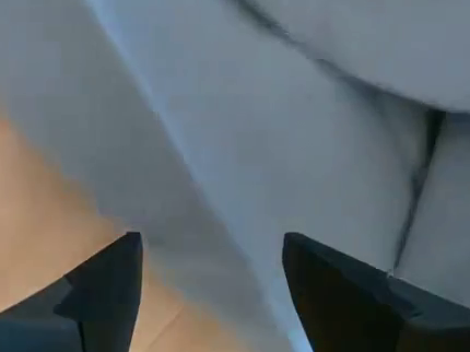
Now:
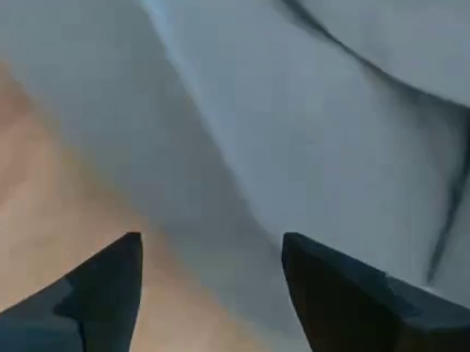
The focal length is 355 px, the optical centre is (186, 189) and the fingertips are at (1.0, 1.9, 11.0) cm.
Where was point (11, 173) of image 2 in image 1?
out of view
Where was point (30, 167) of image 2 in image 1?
out of view
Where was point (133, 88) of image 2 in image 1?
[88, 85]
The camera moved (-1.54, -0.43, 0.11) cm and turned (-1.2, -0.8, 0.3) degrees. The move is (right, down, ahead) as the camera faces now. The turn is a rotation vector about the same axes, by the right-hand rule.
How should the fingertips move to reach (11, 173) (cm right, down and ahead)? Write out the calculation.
Match in image 1: out of view, so can't triangulate
Depth by eye ≈ 10.7 cm
Right of the camera = (x − centre x) × depth / focal length = (11 − 186) × 10.7 / 355 = -5.3 cm
Down from the camera = (y − centre y) × depth / focal length = (173 − 189) × 10.7 / 355 = -0.5 cm
From the fingertips = (right, down, depth) − fingertips = (-5.3, -0.5, 10.7) − (1.0, 1.9, 11.0) = (-6.3, -2.4, -0.3) cm
Between the fingers? no
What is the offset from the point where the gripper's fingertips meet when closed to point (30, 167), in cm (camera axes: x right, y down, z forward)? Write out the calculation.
Match in image 1: out of view, so can't triangulate
Depth by eye ≈ 10.8 cm
Right of the camera = (x − centre x) × depth / focal length = (30 − 186) × 10.8 / 355 = -4.7 cm
Down from the camera = (y − centre y) × depth / focal length = (167 − 189) × 10.8 / 355 = -0.7 cm
From the fingertips = (right, down, depth) − fingertips = (-4.7, -0.7, 10.8) − (1.0, 1.9, 11.0) = (-5.7, -2.6, -0.2) cm
Between the fingers? no
